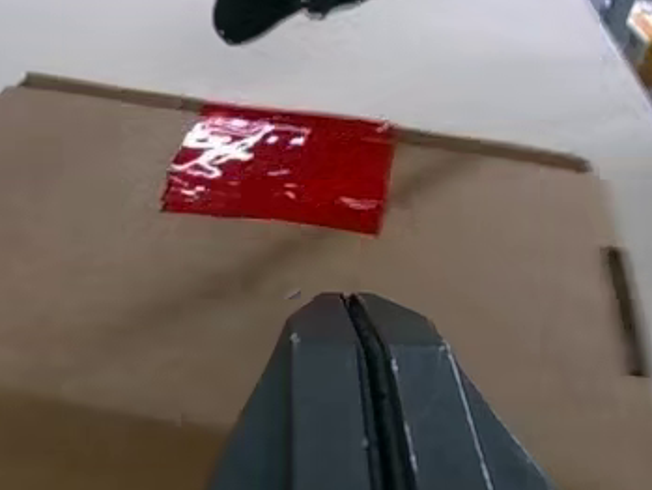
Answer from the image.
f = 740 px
need distance the surface at <339, 206> to the surface at <277, 158>
A: 40 mm B: 72 mm C: 22 mm
C: 22 mm
Estimate how far from the lens the surface at <385, 324> is.
A: 277 mm B: 148 mm C: 79 mm D: 42 mm
C: 79 mm
Could you estimate how far the surface at <169, 417> is from the camera?
A: 224 mm B: 463 mm C: 109 mm
C: 109 mm
